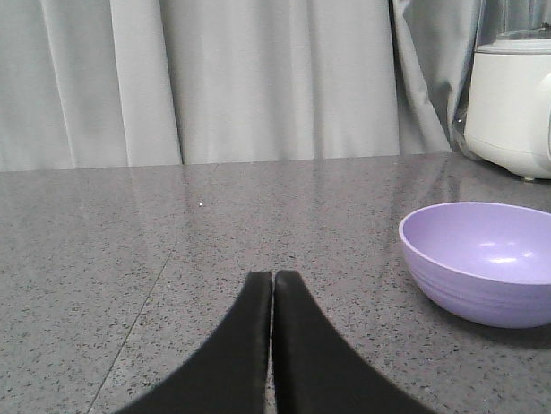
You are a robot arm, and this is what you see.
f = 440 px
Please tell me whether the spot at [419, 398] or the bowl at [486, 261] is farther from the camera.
The bowl at [486, 261]
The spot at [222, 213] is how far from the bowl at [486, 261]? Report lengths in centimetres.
~29.1 centimeters
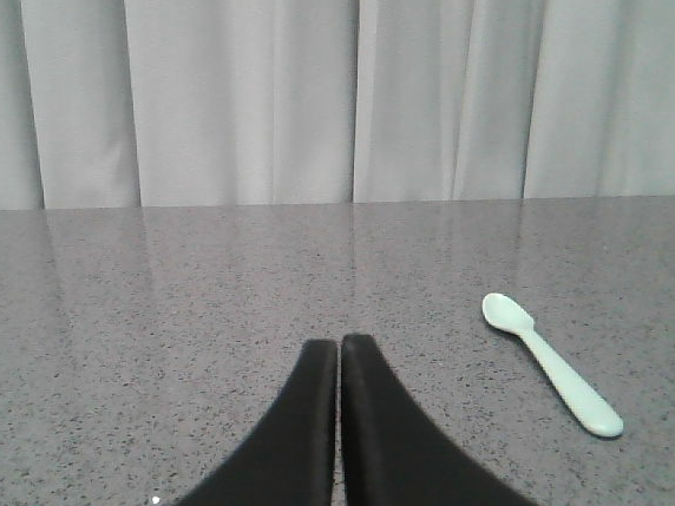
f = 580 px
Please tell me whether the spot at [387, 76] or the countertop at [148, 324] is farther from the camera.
The spot at [387, 76]
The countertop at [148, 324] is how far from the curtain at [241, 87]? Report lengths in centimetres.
~38.2 centimeters
